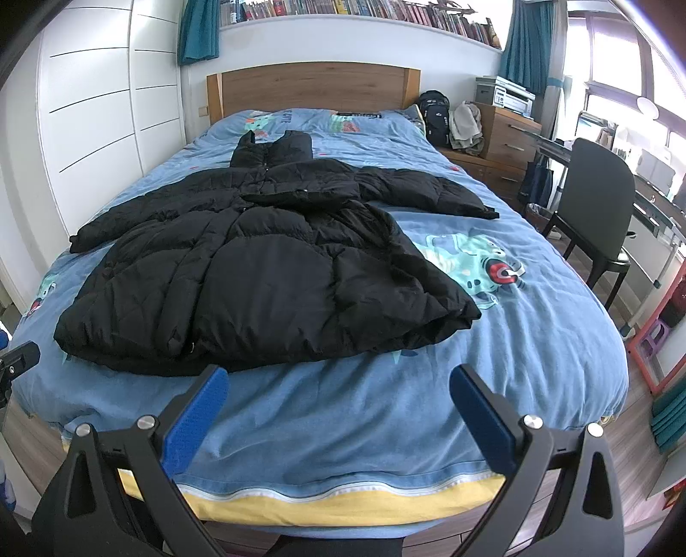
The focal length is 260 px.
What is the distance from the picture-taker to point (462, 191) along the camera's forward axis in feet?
1.779

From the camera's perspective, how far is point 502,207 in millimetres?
655

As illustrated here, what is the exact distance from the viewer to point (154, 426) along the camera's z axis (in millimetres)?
61

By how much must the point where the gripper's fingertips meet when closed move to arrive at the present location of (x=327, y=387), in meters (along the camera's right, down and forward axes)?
(-0.012, 0.056, 0.112)

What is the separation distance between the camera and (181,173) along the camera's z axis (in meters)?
0.842

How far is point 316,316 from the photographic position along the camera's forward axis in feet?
0.826

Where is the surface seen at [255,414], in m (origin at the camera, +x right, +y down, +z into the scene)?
(-0.077, 0.114, 0.217)

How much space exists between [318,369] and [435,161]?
105.7cm

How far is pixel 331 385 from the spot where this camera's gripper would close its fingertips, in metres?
0.126

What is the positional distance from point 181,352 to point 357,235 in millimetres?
278

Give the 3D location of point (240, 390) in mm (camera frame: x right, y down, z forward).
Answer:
(-97, 98, 235)

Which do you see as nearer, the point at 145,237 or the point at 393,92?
the point at 145,237

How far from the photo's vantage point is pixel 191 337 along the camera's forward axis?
0.733 feet

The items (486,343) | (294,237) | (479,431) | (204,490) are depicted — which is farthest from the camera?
(294,237)

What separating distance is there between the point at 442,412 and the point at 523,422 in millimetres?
178

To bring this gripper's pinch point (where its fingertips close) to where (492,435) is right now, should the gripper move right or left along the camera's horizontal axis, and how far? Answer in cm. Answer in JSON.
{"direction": "right", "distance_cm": 5.1}

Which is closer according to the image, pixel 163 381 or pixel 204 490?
pixel 204 490

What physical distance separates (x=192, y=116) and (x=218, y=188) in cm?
178.0

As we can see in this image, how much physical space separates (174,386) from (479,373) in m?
0.329

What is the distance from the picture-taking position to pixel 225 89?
4.679 feet

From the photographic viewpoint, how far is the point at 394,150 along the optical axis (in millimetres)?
1061

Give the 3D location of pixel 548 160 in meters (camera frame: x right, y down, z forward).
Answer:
(1.506, -0.935, 1.282)

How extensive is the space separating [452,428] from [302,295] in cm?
19.8

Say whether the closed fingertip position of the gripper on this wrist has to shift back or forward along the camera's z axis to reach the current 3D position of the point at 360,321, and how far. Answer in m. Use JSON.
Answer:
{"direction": "forward", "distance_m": 0.107}

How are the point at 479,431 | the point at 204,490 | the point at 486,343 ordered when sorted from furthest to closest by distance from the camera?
the point at 486,343, the point at 204,490, the point at 479,431

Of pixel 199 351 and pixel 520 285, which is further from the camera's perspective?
pixel 520 285

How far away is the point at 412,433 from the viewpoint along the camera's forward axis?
0.679 ft
